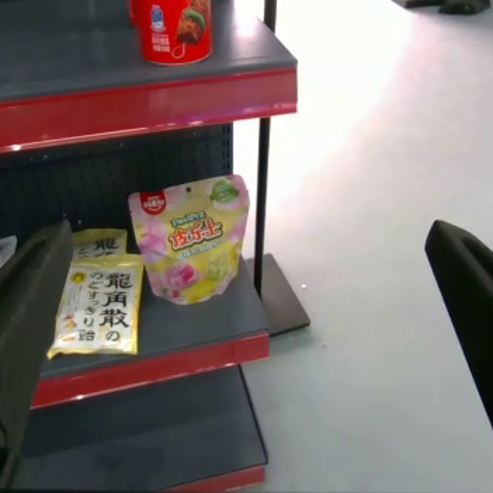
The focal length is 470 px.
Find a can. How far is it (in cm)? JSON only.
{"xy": [172, 20], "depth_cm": 38.4}
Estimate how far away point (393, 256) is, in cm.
162.0
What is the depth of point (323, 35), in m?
2.867
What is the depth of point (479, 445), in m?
1.163
